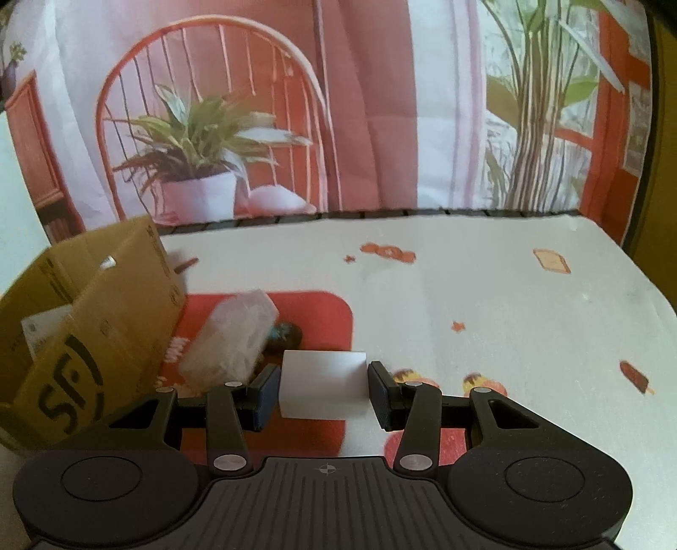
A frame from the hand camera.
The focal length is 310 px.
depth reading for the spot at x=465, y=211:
0.414 meters
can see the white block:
YES
